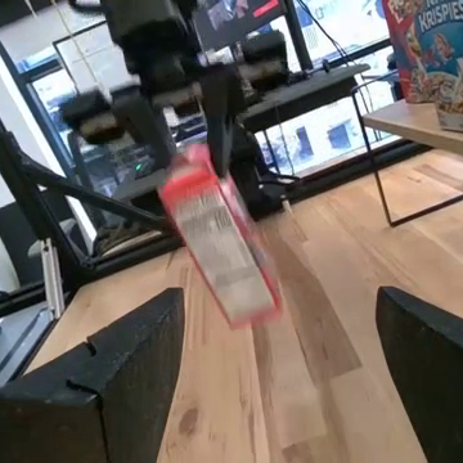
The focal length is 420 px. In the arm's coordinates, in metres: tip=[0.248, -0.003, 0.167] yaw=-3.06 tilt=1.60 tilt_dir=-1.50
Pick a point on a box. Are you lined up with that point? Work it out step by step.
Box: at (217, 251)
Spot straight below the gripper: below the picture
Error right in the picture ≈ -0.047 m
Error up in the picture ≈ 0.167 m
Picture right, in the arm's axes = (cos(yaw), sin(yaw)) = (cos(-3.06), sin(-3.06)) = (-0.997, -0.082)
Picture up, in the arm's axes = (-sin(yaw), cos(yaw)) = (0.082, -0.997)
Move = error right × picture right + error up × picture up = -0.047 × (-0.997, -0.082) + 0.167 × (0.082, -0.997) = (0.061, -0.163) m
Goal = tip + move = (0.248, -0.003) + (0.061, -0.163) = (0.309, -0.166) m
Distance to move = √(0.061² + (-0.163)²) = 0.174 m
Lined up (within 0.02 m)? 0.174 ≥ 0.02, so no
